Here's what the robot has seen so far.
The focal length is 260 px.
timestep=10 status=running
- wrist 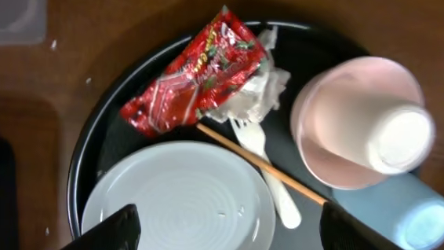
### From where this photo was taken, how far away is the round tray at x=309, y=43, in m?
0.243 metres

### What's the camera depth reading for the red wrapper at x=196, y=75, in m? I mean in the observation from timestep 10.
0.221 metres

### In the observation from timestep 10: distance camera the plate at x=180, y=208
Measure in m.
0.269 metres

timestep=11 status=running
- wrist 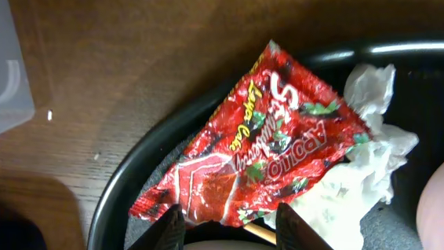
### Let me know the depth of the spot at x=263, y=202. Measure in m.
0.128 metres

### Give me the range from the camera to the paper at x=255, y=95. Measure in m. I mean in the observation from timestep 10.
0.228 metres

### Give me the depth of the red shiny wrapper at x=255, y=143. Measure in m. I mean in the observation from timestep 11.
0.118 metres

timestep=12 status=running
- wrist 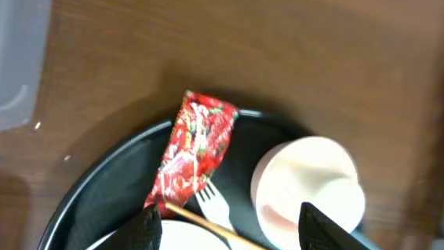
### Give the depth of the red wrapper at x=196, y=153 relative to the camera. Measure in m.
0.253 metres

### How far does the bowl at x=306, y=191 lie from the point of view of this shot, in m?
0.244 metres

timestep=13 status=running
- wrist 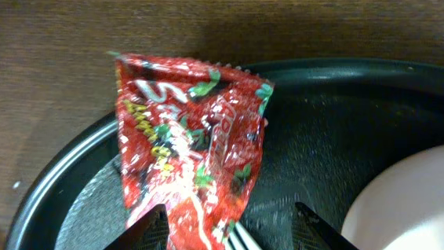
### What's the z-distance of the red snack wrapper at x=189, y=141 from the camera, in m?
0.101 metres

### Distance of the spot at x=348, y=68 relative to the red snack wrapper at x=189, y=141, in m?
0.065 metres

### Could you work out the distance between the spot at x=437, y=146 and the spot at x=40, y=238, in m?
0.217 metres

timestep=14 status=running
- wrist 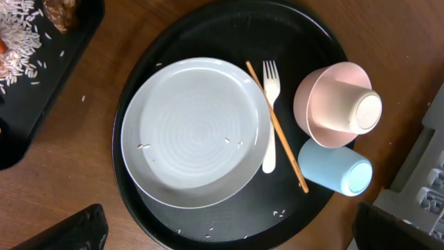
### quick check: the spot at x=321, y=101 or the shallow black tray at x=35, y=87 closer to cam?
the shallow black tray at x=35, y=87

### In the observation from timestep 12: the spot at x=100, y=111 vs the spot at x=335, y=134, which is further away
the spot at x=335, y=134

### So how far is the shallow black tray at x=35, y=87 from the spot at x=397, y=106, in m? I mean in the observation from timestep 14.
0.558 metres

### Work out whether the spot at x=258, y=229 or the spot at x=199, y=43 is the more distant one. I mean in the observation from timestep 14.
the spot at x=258, y=229

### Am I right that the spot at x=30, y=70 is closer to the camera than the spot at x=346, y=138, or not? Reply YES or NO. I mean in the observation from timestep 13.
NO

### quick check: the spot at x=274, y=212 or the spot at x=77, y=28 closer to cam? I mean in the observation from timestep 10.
the spot at x=77, y=28

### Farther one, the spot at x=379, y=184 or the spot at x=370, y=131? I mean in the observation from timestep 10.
the spot at x=379, y=184

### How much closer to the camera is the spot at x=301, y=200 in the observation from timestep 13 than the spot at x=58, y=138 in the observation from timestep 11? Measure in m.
0.048 metres

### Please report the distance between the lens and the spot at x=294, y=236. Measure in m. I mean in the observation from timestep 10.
0.299 metres

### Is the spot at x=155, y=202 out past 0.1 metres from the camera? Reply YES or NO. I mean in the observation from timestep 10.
YES

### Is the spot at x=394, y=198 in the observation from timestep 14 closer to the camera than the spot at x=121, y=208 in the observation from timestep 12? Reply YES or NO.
NO

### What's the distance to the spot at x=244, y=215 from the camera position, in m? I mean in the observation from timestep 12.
0.293 metres

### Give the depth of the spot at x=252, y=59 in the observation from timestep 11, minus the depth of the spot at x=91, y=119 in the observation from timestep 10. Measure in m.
-0.084 metres

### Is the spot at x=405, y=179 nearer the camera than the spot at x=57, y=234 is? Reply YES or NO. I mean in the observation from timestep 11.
YES

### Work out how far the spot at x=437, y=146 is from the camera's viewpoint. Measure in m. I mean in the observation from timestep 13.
0.106 metres

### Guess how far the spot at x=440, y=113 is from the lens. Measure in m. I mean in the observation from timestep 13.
0.101 metres

